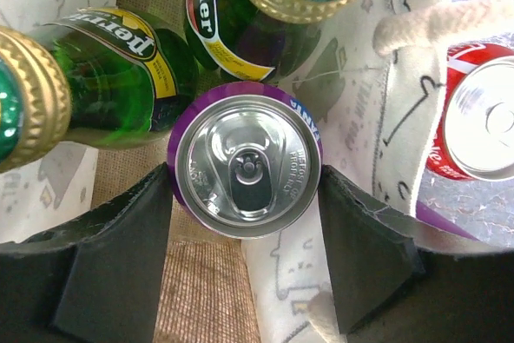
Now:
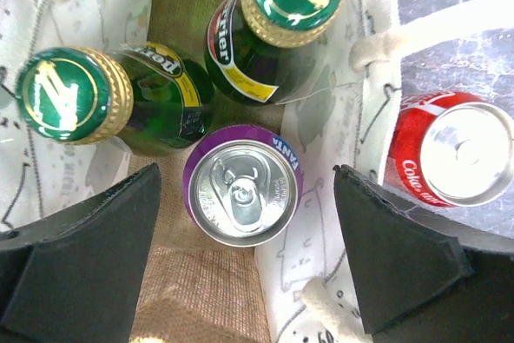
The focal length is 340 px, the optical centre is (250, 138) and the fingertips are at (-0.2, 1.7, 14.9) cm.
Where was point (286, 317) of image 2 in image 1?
[284, 333]
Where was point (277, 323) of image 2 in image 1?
[272, 338]
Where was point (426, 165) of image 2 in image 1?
[450, 134]
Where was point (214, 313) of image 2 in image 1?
[197, 329]
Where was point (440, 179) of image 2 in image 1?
[464, 150]
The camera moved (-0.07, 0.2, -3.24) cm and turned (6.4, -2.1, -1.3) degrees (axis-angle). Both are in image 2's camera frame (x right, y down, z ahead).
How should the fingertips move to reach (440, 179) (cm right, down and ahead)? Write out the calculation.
In image 1: (464, 150)
Lens distortion: small
Corrected for the turn = (464, 150) rotated by (-6.4, 2.1, 1.3) degrees = (484, 194)
Parallax in x = 484 − 440 = 44 px
Pixels from centre = 484 − 250 = 234 px
Depth = (focal length × move right − pixels from centre × move ahead) ÷ parallax = (340 × (-0.07) − 234 × (-3.24)) ÷ 44 = (-23.8 − (-758.16)) ÷ 44 = 734.36 ÷ 44 = 16.7 cm
Right of the camera = (x − centre x) × depth ÷ focal length = (440 − 250) × 16.7 ÷ 340 = 9.3 cm
Down from the camera = (y − centre y) × depth ÷ focal length = (179 − 138) × 16.7 ÷ 340 = 2.0 cm
From the fingertips = (right, down, depth) − fingertips = (9.3, 2.0, 16.7) − (-0.2, 1.7, 14.9) = (9.5, 0.3, 1.8) cm
If I closed now, would that point be between the fingertips? no
